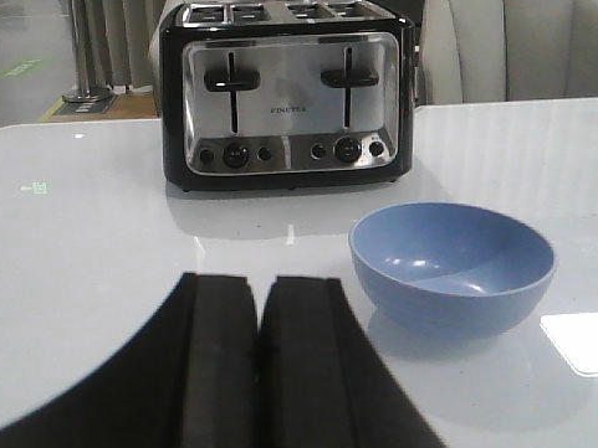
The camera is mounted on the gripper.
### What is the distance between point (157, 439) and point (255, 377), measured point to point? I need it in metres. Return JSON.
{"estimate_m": 0.022}

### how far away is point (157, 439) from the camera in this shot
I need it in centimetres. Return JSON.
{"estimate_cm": 6.9}

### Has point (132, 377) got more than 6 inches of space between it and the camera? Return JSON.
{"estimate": false}

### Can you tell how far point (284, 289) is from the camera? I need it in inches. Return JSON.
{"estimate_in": 4.3}

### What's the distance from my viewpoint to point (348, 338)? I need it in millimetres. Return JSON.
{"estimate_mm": 97}

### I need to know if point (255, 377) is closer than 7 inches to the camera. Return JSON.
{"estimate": true}

